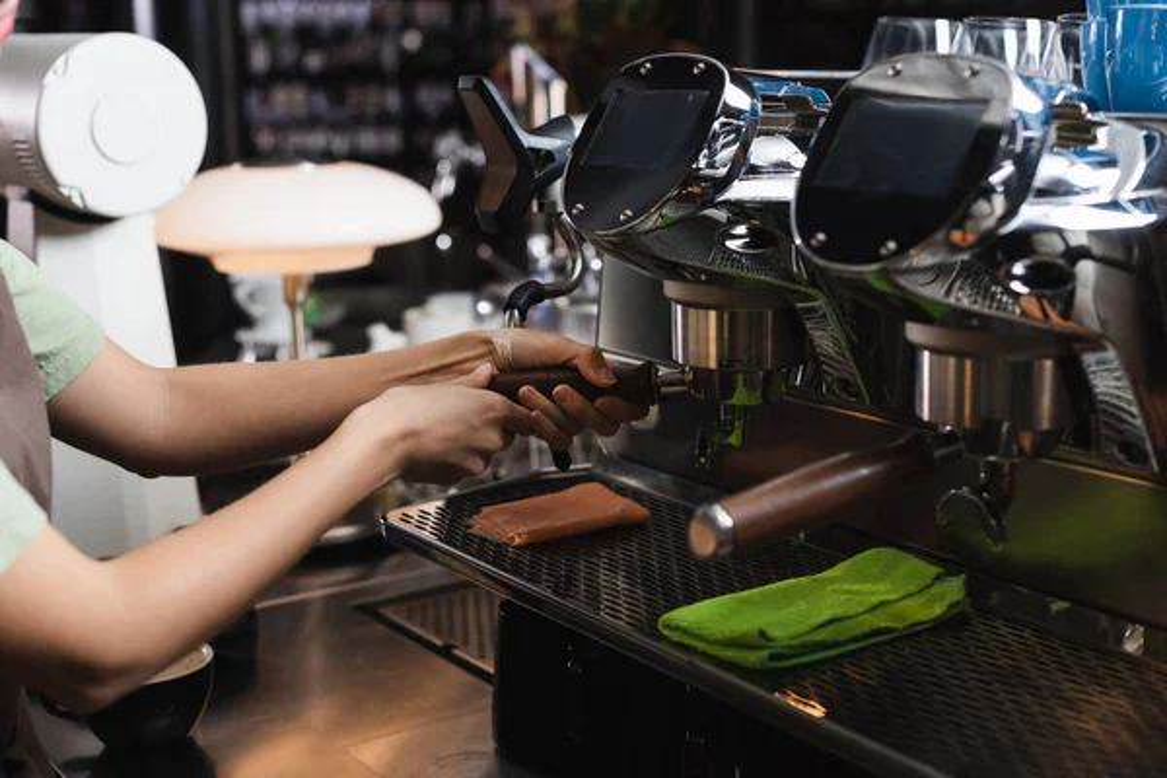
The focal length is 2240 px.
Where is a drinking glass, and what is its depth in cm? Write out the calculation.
Pixel: (911, 37)
Opposite edges: (868, 43), (959, 32)
Size in the image = sqrt((959 - 868)**2 + (43 - 32)**2) = 92 px
Actual size ~ 7.5 cm
Depth = focal length * actual size / size in the image = 2240 * 7.5 / 92 = 182.6 cm
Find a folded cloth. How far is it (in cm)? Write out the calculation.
Pixel: (821, 611)
Opposite edges: (670, 638), (961, 584)
Size in the image = sqrt((961 - 670)**2 + (638 - 584)**2) = 296 px
Actual size ~ 19.5 cm
Depth = focal length * actual size / size in the image = 2240 * 19.5 / 296 = 147.6 cm
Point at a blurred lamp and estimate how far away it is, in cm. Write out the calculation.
Pixel: (296, 222)
Opposite edges: (158, 230), (440, 214)
Size in the image = sqrt((440 - 158)**2 + (230 - 214)**2) = 282 px
Actual size ~ 27.4 cm
Depth = focal length * actual size / size in the image = 2240 * 27.4 / 282 = 217.6 cm
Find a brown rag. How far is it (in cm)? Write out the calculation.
Pixel: (557, 516)
Opposite edges: (471, 526), (646, 508)
Size in the image = sqrt((646 - 471)**2 + (526 - 508)**2) = 176 px
Actual size ~ 13.1 cm
Depth = focal length * actual size / size in the image = 2240 * 13.1 / 176 = 166.7 cm
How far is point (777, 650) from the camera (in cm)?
141.5
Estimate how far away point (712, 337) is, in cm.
150.2
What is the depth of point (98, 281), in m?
1.911
